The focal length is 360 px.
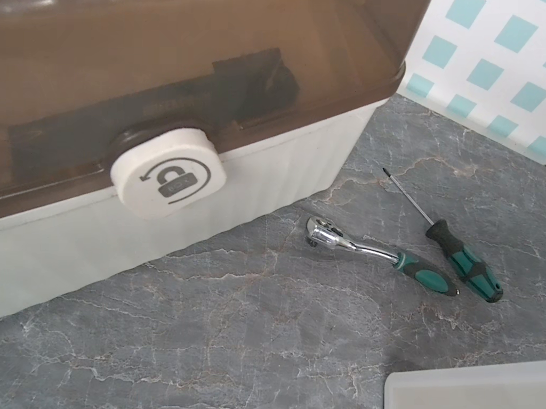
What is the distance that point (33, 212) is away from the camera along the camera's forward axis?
0.169 metres

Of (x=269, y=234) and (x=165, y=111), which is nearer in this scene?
(x=165, y=111)

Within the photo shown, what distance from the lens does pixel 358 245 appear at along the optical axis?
1.058 ft

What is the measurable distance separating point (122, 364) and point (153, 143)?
175mm

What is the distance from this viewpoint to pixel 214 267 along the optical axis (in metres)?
0.304

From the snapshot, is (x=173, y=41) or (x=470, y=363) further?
(x=470, y=363)

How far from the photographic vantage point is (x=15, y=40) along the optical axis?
0.119 meters

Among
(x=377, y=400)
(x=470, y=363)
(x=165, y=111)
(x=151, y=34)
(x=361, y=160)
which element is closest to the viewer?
(x=151, y=34)

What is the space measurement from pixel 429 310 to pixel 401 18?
0.234 metres

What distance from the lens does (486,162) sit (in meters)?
0.412

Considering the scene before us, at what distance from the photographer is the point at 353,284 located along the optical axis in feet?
1.031

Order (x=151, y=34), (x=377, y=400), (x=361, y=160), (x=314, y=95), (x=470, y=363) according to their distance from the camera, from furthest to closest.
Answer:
(x=361, y=160), (x=470, y=363), (x=377, y=400), (x=314, y=95), (x=151, y=34)

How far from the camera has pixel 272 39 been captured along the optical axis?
0.159 m

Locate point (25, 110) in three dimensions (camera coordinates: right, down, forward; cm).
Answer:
(-8.6, -3.0, 13.7)

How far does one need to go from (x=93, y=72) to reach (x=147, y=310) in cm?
19.1

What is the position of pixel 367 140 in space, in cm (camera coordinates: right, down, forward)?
(10.7, -6.5, 39.7)

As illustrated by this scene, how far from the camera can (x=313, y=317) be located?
11.62 inches

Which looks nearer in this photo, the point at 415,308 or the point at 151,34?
the point at 151,34

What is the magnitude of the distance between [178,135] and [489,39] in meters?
0.392

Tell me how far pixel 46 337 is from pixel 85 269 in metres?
0.061

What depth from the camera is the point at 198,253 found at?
308 millimetres

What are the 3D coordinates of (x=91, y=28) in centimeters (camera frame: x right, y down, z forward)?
(-5.8, -5.3, 12.6)

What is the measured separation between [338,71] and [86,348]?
0.805 feet
